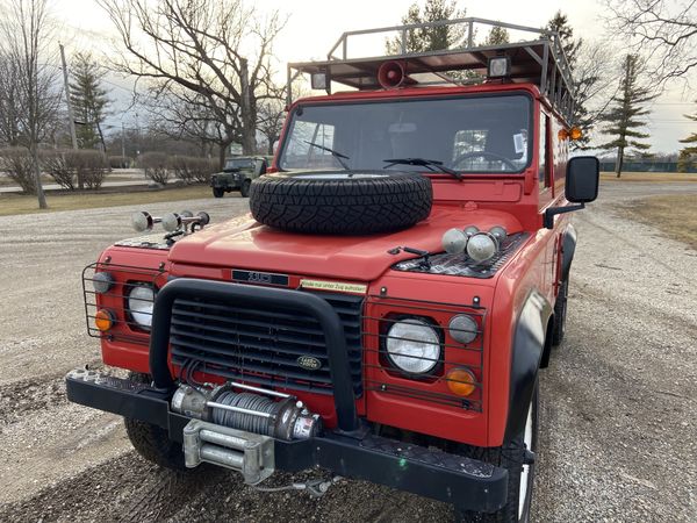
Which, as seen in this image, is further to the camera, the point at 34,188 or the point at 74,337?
the point at 34,188

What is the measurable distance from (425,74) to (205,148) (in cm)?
3774

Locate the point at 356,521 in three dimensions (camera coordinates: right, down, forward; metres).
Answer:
(0.04, 1.39, 2.78)

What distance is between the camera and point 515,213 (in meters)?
3.22

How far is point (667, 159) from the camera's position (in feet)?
211

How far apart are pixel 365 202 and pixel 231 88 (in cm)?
2491

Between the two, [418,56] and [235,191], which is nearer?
[418,56]

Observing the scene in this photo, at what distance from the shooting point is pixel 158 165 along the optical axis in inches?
1150

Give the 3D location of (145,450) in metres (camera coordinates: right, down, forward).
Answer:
(-1.17, 1.09, 2.99)

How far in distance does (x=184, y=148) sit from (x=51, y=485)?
46.4 meters

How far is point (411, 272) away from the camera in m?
2.12

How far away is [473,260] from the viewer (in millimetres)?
2230

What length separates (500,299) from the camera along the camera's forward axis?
75.5 inches

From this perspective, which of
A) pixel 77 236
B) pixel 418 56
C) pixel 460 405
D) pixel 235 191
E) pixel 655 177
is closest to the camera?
pixel 460 405

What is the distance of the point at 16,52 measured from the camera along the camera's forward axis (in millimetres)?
16703

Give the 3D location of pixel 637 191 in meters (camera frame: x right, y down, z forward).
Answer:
(16.70, -4.07, 30.06)

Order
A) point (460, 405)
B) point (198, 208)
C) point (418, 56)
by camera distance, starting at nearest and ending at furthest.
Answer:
point (460, 405) < point (418, 56) < point (198, 208)

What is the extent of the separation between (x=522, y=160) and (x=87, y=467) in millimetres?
3288

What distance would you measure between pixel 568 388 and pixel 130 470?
342cm

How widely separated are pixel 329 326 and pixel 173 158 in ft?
101

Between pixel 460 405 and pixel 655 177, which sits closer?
pixel 460 405

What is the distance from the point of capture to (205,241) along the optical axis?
8.22 ft

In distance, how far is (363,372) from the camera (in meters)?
2.13
